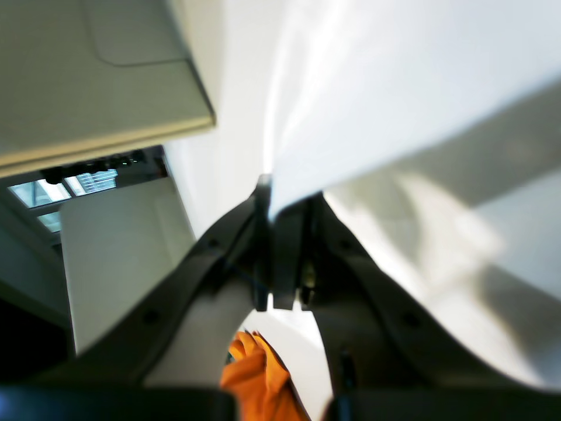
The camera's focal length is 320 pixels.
[INFO] lens-to-grey box located at (24,88) distance: 31.2 centimetres
[INFO] camera range to the spot at (243,137): 28.2 centimetres
[INFO] distance between the spot at (208,87) and the grey box located at (24,88): 17.6 centimetres
[INFO] which farther the spot at (461,19) or the spot at (208,87): The spot at (208,87)
[INFO] camera-to-spot at (169,64) distance: 35.9 centimetres
